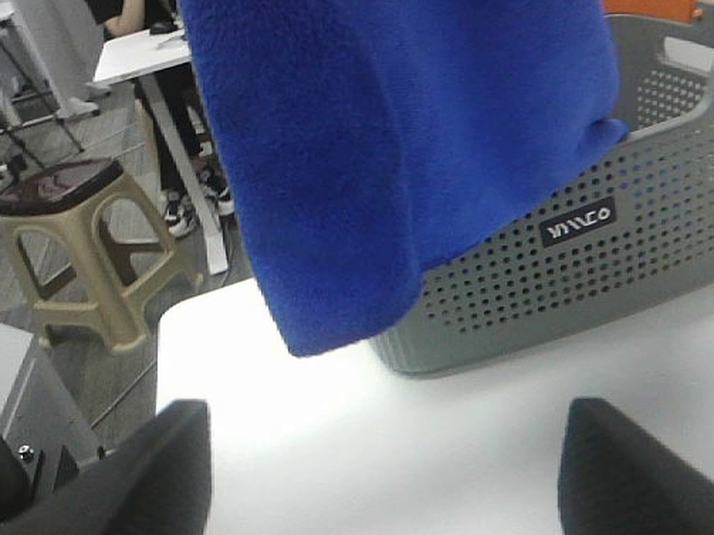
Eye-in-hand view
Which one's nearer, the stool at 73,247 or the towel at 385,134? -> towel
